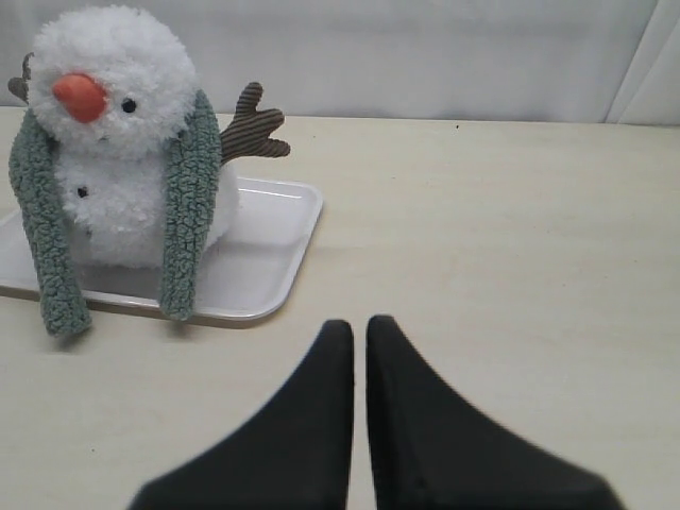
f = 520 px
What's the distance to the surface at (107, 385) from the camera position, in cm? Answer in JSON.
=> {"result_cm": 32.8}
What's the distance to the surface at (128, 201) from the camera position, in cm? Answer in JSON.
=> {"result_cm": 36.3}
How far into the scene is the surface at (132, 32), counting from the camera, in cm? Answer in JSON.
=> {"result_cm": 32.9}
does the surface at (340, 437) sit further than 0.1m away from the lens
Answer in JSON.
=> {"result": false}
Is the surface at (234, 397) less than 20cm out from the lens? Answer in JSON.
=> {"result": false}
